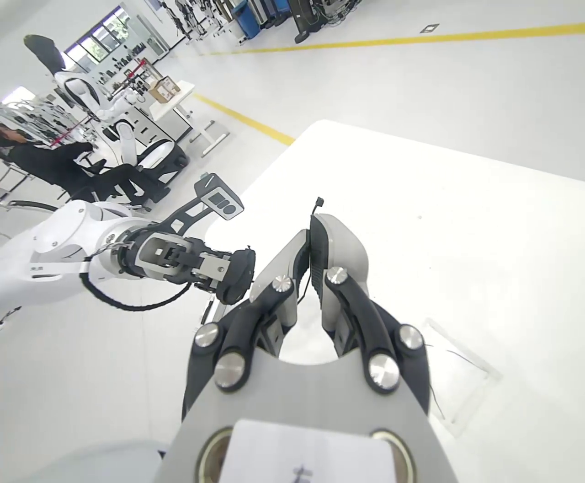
1. Let me know the depth of the spot at (178, 70).
Approximately 5.17 meters.
2. Let me know the depth of the spot at (369, 125).
Approximately 1.68 meters.
3. Let me know the depth of the spot at (463, 91).
Approximately 1.42 meters.
4. Let me know the depth of the spot at (367, 25).
Approximately 2.53 meters.
5. Let me know the depth of the spot at (137, 91).
Approximately 2.20 meters.
6. Let me know the depth of the spot at (353, 39).
Approximately 2.52 meters.
